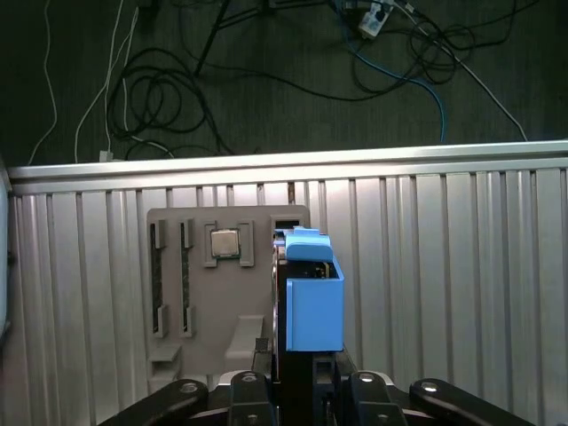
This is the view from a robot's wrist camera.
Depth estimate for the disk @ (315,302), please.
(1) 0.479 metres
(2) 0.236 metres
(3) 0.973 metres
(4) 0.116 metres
(4)
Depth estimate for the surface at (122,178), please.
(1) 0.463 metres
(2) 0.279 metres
(1)
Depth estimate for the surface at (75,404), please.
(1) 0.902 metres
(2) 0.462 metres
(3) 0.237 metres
(2)
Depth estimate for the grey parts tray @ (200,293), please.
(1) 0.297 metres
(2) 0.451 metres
(2)
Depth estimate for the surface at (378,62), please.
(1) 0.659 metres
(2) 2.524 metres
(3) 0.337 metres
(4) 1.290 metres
(4)
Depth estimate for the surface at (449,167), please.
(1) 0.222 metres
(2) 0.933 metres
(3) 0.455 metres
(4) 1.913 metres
(3)
